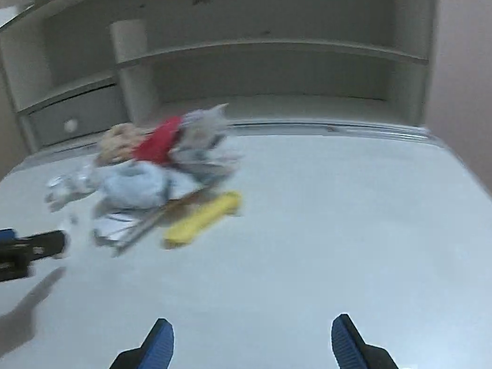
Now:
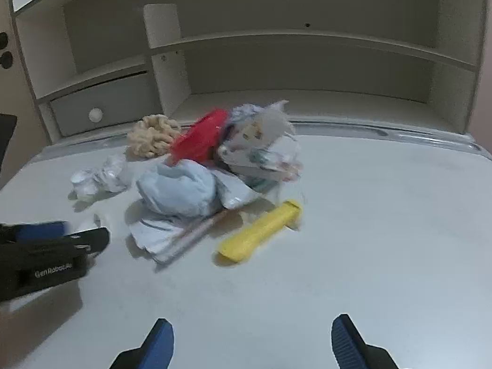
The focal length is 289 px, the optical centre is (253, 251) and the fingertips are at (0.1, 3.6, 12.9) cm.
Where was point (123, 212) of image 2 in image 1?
[90, 209]
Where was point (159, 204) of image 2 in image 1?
[118, 200]
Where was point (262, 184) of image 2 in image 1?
[207, 178]
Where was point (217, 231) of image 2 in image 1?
[167, 219]
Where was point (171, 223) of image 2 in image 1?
[128, 215]
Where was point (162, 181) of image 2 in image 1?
[120, 180]
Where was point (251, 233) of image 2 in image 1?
[195, 220]
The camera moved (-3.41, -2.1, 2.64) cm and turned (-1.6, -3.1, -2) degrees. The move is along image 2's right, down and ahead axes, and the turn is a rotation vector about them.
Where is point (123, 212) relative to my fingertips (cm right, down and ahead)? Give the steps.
In image 1: (90, 209)
Lens distortion: too large to triangulate
Depth ~ 26.6 cm
Right of the camera ~ -12.9 cm
Down from the camera ~ -3.9 cm
From the fingertips = (right, down, depth) - fingertips = (-12.9, -3.9, 26.6) - (0.1, 3.6, 12.9) = (-13.0, -7.5, 13.7) cm
Between the fingers? no
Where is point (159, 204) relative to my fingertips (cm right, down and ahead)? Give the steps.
In image 1: (118, 200)
Lens distortion: too large to triangulate
Depth ~ 22.5 cm
Right of the camera ~ -7.7 cm
Down from the camera ~ -3.8 cm
From the fingertips = (right, down, depth) - fingertips = (-7.7, -3.8, 22.5) - (0.1, 3.6, 12.9) = (-7.8, -7.4, 9.6) cm
Between the fingers? no
